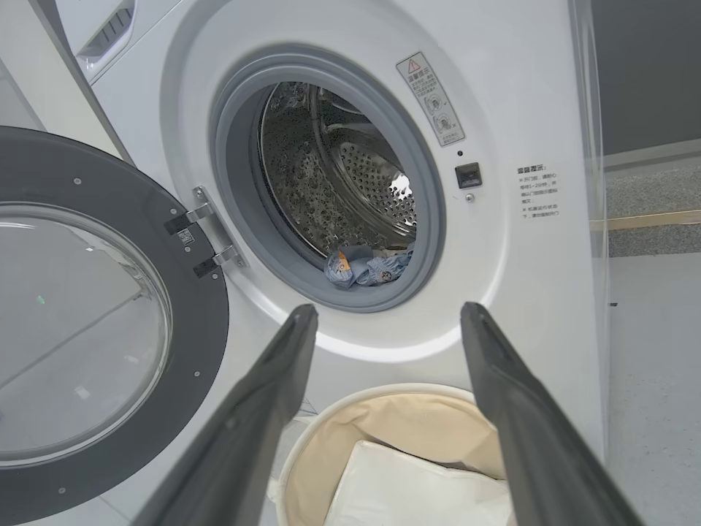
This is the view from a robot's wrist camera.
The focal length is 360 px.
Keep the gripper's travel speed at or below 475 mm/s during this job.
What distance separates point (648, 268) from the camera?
~864 mm
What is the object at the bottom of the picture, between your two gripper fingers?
It is a round, light-coloured basket with a beige lining.
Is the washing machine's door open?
Yes, the door is swung open to the left.
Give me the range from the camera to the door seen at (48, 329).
~480 mm
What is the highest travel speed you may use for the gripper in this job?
475 mm/s.
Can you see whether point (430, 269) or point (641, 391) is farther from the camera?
point (641, 391)
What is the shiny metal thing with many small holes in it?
A washing machine drum.
